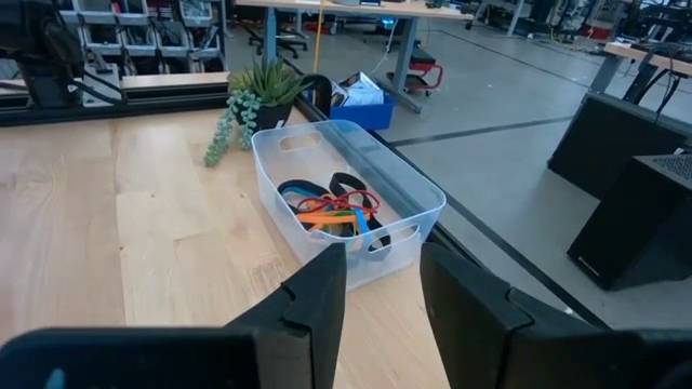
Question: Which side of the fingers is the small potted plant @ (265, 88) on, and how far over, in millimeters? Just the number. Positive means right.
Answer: -130

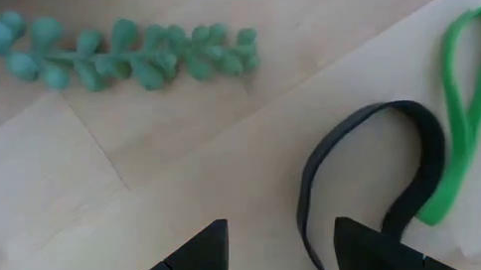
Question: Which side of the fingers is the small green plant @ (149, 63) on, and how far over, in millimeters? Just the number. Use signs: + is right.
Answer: -45

